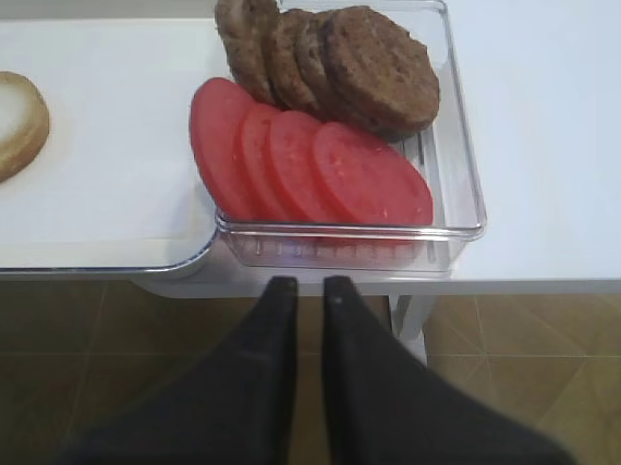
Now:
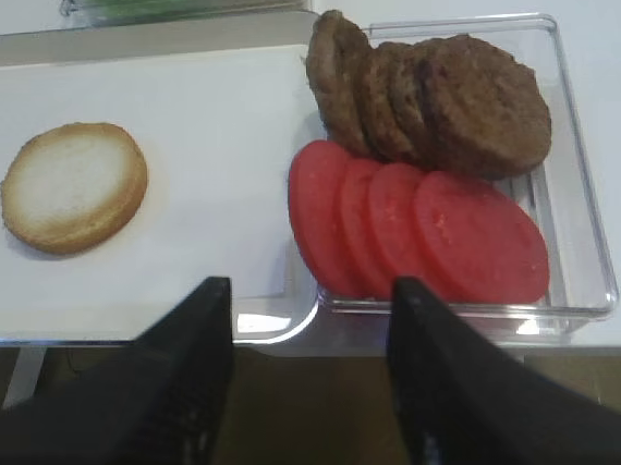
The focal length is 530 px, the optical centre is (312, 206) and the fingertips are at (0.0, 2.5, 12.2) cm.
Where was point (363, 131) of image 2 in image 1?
[269, 82]
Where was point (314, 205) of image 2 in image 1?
[216, 134]
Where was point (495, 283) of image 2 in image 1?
[383, 217]
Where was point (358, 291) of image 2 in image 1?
[256, 217]
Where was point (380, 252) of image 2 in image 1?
[279, 182]
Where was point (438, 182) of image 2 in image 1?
[336, 131]
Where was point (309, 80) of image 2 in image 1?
[218, 25]
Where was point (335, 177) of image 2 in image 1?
[238, 114]
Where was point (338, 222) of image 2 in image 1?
[239, 153]
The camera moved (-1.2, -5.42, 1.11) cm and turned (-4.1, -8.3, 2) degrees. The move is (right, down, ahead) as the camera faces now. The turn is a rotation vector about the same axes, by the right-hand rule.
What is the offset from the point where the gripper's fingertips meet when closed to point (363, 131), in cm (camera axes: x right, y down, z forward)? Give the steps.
Same point in image 1: (269, 82)
Lens distortion: small
With the camera's turn undone = (269, 82) rotated by (4.1, 8.3, -2) degrees = (341, 42)
Disparity in y = 42 − 131 = -89 px
Pixels from centre = 42 − 206 = -164 px
Depth = (focal length × move down − pixels from centre × move ahead) ÷ disparity = (530 × (-5.42) − (-164) × 1.11) ÷ (-89) = (-2872.6 − (-182.04)) ÷ (-89) = -2690.56 ÷ (-89) = 30.2 cm
Right of the camera = (x − centre x) × depth ÷ focal length = (363 − 312) × 30.2 ÷ 530 = 2.9 cm
Down from the camera = (y − centre y) × depth ÷ focal length = (131 − 206) × 30.2 ÷ 530 = -4.3 cm
From the fingertips = (right, down, depth) − fingertips = (2.9, -4.3, 30.2) − (0.0, 2.5, 12.2) = (2.9, -6.8, 18.0) cm
Between the fingers? no
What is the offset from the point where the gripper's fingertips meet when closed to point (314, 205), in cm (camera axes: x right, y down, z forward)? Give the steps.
Same point in image 1: (216, 134)
Lens distortion: small
With the camera's turn undone = (216, 134) rotated by (4.1, 8.3, -2) degrees = (290, 98)
Disparity in y = 98 − 205 = -107 px
Pixels from centre = 98 − 206 = -108 px
Depth = (focal length × move down − pixels from centre × move ahead) ÷ disparity = (530 × (-5.42) − (-108) × 1.11) ÷ (-107) = (-2872.6 − (-119.88)) ÷ (-107) = -2752.72 ÷ (-107) = 25.7 cm
Right of the camera = (x − centre x) × depth ÷ focal length = (314 − 312) × 25.7 ÷ 530 = 0.1 cm
Down from the camera = (y − centre y) × depth ÷ focal length = (205 − 206) × 25.7 ÷ 530 = 0.0 cm
From the fingertips = (right, down, depth) − fingertips = (0.1, 0.0, 25.7) − (0.0, 2.5, 12.2) = (0.1, -2.5, 13.5) cm
Between the fingers? no
